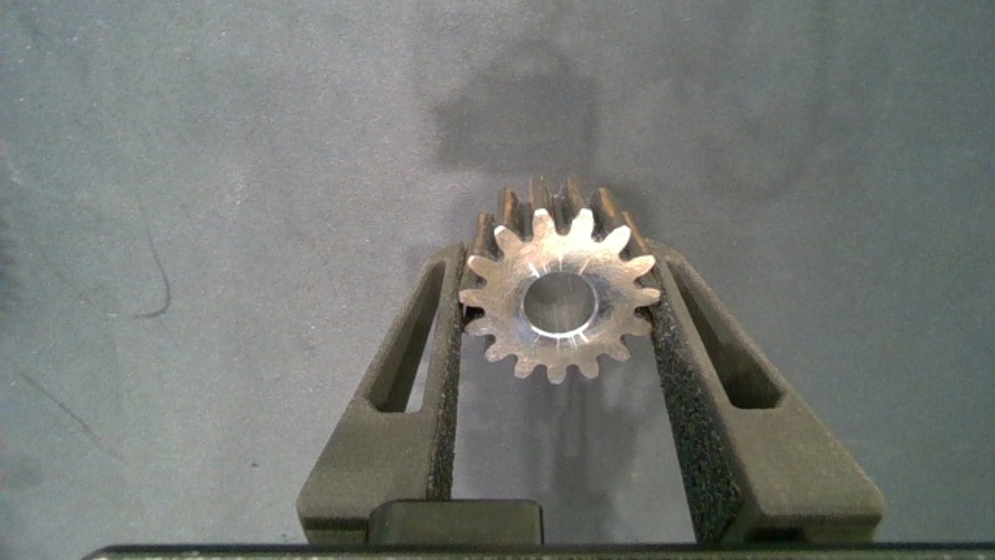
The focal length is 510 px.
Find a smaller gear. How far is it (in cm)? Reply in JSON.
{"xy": [558, 296], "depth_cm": 10.6}
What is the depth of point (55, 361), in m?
0.220
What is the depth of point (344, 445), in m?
0.071
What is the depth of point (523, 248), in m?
0.099
